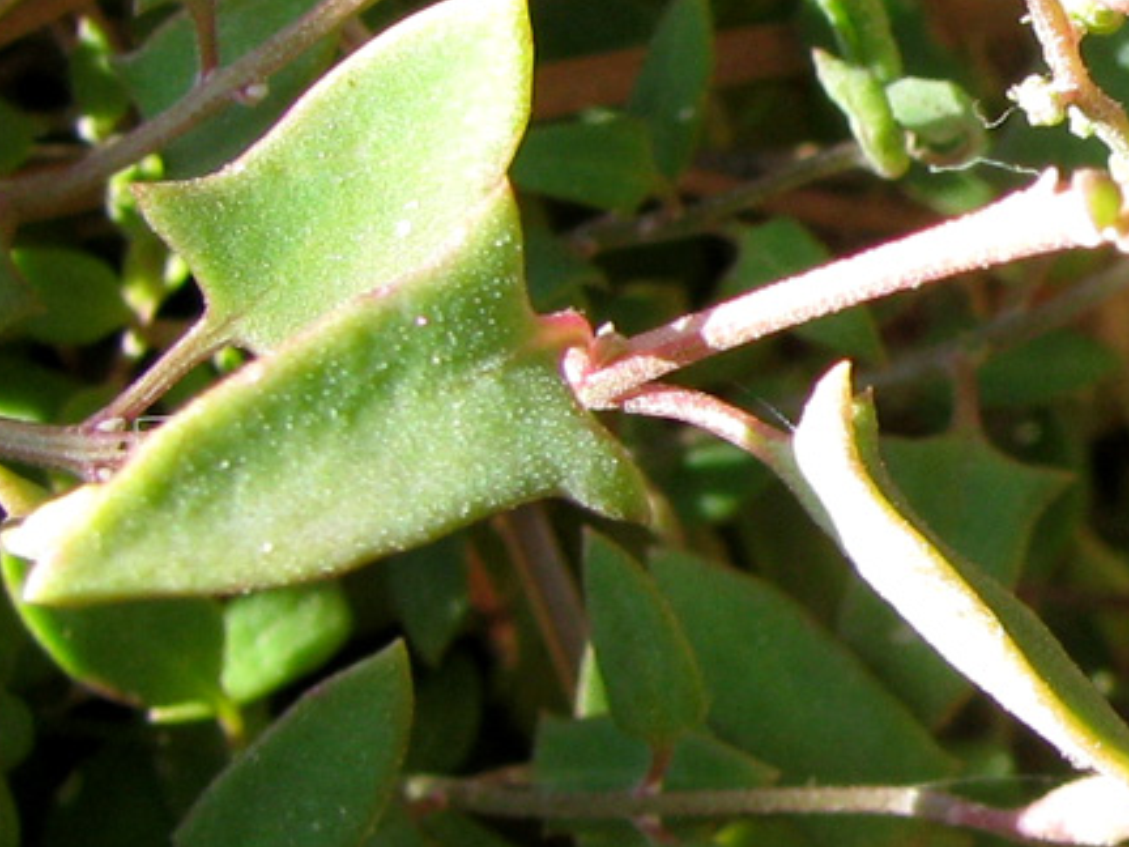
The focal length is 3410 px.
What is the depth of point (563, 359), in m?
0.095
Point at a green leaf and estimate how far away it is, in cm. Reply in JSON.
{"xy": [346, 445], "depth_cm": 9.0}
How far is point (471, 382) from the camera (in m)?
0.092
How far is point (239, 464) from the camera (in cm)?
8.9
